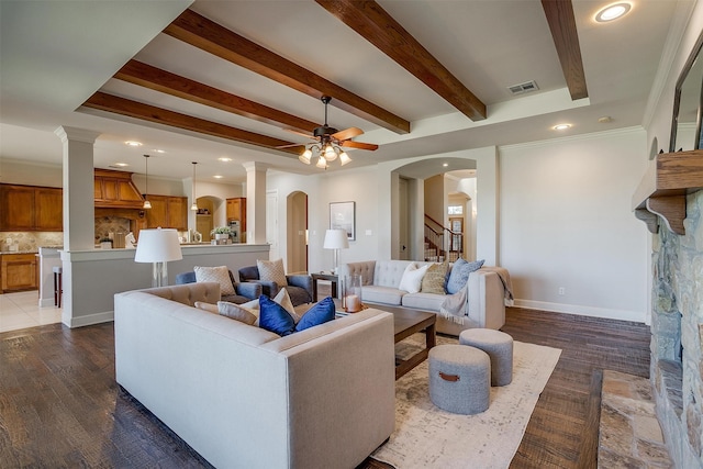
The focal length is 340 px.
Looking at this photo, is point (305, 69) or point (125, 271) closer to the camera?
point (305, 69)

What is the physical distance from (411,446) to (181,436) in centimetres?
136

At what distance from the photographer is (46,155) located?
6785 millimetres

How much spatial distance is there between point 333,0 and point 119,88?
2824mm

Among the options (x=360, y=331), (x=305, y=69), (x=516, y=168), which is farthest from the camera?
(x=516, y=168)

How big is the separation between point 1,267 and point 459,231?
12.9 m

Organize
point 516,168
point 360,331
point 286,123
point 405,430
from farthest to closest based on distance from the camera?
1. point 516,168
2. point 286,123
3. point 405,430
4. point 360,331

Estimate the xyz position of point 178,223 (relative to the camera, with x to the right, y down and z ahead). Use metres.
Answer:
(-4.84, -0.31, 9.64)

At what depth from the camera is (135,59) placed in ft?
10.3

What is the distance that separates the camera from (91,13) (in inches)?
82.9

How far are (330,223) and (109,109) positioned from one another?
4966mm

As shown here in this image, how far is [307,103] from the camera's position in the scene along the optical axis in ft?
13.7

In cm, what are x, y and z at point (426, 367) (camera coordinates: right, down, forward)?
(69, 122, 318)

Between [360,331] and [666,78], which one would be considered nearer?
[360,331]

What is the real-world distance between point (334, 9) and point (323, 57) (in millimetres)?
937

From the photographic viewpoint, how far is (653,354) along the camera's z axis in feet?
8.71

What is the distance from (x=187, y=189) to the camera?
984cm

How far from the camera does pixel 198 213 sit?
10.3m

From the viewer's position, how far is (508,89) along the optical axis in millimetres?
3885

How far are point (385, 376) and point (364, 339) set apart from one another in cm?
33

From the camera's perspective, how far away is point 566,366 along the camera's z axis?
320 cm

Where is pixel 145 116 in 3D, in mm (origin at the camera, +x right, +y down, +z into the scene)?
(-2479, -1415, 4148)

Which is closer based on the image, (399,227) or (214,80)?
(214,80)
